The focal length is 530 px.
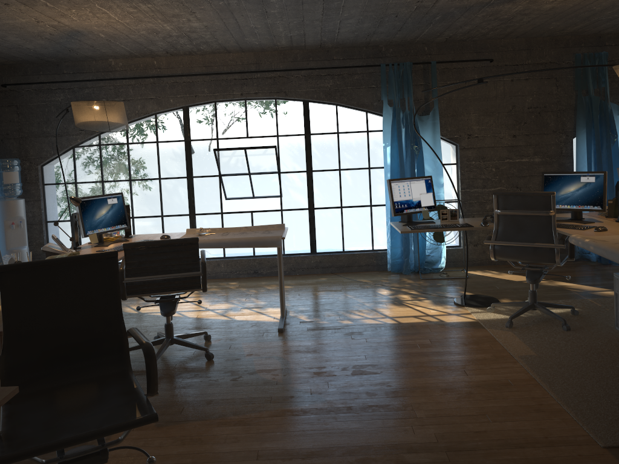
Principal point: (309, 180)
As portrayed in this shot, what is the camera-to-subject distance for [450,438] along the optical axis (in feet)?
8.27

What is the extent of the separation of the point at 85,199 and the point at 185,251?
3.60 feet

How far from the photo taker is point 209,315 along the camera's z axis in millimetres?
4660

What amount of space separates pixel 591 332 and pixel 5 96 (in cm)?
613

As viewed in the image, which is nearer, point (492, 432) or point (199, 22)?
point (492, 432)

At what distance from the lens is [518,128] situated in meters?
5.93

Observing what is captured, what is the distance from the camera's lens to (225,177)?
19755 millimetres

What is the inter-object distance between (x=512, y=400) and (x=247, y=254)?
19.6 meters

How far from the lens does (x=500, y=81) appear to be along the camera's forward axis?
19.4 feet

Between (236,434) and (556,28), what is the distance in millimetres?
4924

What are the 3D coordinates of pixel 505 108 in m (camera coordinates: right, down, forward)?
(2.18, -0.80, 5.92)

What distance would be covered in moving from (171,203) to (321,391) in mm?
18250

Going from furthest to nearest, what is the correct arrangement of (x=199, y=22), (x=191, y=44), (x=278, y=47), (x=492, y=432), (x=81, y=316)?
(x=278, y=47), (x=191, y=44), (x=199, y=22), (x=492, y=432), (x=81, y=316)

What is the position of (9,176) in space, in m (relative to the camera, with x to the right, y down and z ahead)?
(-3.20, -0.04, 5.70)

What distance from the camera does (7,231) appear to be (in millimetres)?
5691

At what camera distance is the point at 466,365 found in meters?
3.35

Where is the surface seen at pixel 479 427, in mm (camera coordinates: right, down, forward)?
(829, 1209, 2608)

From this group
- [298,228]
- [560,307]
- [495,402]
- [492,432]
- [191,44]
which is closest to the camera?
[492,432]

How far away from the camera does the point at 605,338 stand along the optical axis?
12.0 feet

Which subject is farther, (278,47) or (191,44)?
(278,47)

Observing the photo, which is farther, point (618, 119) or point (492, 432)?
point (618, 119)

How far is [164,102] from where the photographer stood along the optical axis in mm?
5938

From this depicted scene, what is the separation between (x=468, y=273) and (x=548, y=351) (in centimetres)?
221
